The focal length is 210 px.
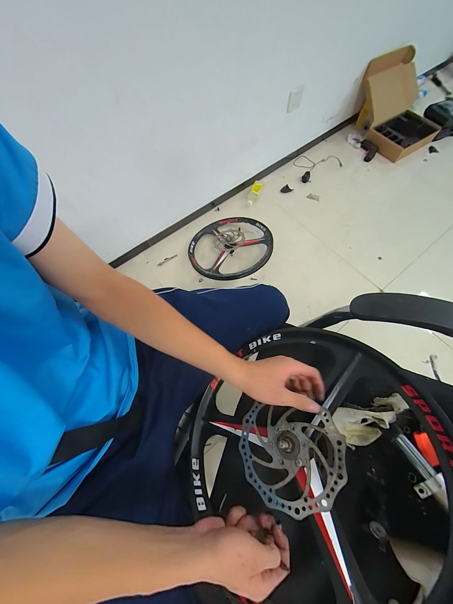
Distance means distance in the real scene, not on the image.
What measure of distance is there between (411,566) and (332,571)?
0.345 ft

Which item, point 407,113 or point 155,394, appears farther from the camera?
point 407,113

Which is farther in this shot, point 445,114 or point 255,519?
point 445,114

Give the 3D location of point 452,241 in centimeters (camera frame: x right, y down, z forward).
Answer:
(125.3, -33.7, 118.9)

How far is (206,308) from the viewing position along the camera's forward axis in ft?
1.464

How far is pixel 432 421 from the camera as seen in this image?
11.61 inches

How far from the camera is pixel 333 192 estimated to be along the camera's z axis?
1267 millimetres

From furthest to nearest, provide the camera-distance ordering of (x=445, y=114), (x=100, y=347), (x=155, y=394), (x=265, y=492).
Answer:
(x=445, y=114), (x=155, y=394), (x=100, y=347), (x=265, y=492)

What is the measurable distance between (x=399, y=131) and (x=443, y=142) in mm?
351

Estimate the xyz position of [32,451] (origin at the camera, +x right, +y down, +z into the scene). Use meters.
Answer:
(-0.205, 0.158, 0.228)

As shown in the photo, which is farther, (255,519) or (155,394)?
(155,394)

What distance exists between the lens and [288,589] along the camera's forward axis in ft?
1.032

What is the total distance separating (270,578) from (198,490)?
0.166 meters

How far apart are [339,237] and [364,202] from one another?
0.915 feet

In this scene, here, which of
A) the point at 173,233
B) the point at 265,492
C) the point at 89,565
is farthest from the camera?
the point at 173,233

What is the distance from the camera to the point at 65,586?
217 mm

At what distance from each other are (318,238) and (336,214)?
0.181m

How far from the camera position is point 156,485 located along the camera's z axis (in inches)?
14.81

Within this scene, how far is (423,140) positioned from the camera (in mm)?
1358

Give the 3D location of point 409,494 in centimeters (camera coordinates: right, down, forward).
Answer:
(31.9, 33.5, 37.3)

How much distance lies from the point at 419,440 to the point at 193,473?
41.4 cm

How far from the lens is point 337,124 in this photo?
152.8 centimetres

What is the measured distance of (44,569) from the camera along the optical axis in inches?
8.55
